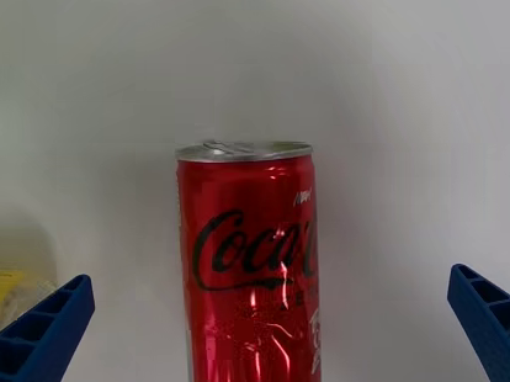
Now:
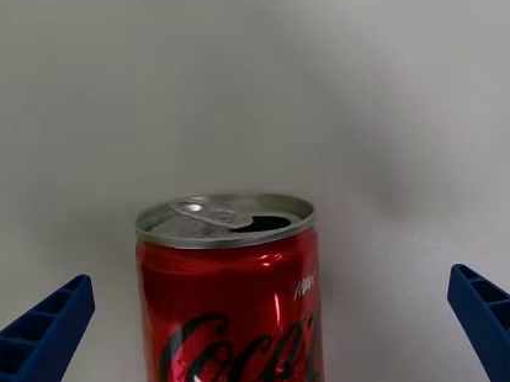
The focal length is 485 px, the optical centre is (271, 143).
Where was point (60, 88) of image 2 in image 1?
[118, 59]
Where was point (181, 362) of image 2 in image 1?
[209, 249]
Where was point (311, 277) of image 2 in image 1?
[307, 192]
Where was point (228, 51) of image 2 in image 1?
[247, 30]
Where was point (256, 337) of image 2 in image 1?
[264, 230]
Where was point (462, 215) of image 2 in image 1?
[435, 163]
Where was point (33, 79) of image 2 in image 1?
[98, 52]
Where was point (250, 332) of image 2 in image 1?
[260, 226]
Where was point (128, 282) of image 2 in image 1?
[166, 214]
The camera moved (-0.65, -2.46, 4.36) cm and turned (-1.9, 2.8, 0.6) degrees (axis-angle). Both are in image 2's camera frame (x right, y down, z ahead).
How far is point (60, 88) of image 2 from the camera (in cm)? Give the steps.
Match in image 1: (118, 59)
Lens distortion: small
With the camera's turn undone = (118, 59) rotated by (1.9, -2.8, -0.6) degrees = (89, 43)
Disparity in y = 43 - 88 = -45 px
Pixels from centre = 43 - 143 = -100 px
Depth = (focal length * move down - pixels from centre * move ahead) / disparity = (485 * (-2.46) - (-100) * 4.36) / (-45) = (-1193.1 - (-436)) / (-45) = -757.1 / (-45) = 16.8 cm
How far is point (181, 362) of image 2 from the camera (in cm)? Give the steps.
Match in image 1: (209, 249)
Lens distortion: small
With the camera's turn undone = (209, 249) rotated by (1.9, -2.8, -0.6) degrees = (186, 234)
Disparity in y = 234 - 362 = -128 px
Pixels from centre = 234 - 143 = 91 px
Depth = (focal length * move down - pixels from centre * move ahead) / disparity = (485 * (-2.46) - 91 * 4.36) / (-128) = (-1193.1 - 396.76) / (-128) = -1589.86 / (-128) = 12.4 cm
